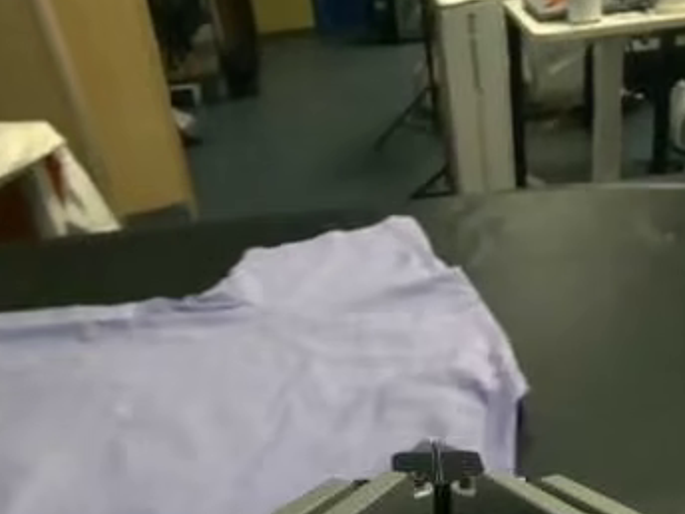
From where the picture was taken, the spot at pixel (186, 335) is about 0.4 metres away.
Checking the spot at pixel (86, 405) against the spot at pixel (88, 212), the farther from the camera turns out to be the spot at pixel (88, 212).
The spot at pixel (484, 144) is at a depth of 1.3 metres.
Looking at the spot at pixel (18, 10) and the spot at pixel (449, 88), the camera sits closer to the spot at pixel (449, 88).
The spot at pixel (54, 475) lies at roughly 0.3 metres from the camera.
